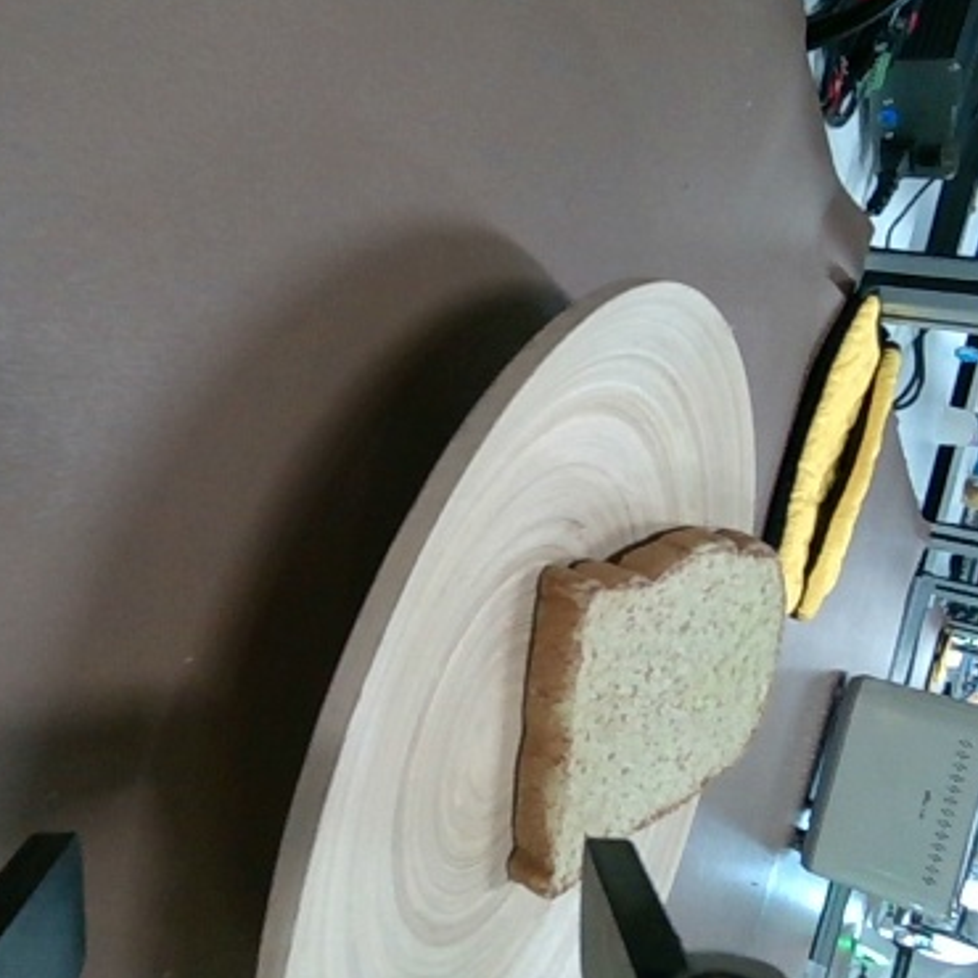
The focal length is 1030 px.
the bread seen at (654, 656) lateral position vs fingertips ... Right 103 millimetres.
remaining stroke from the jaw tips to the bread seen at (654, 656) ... 202 millimetres.
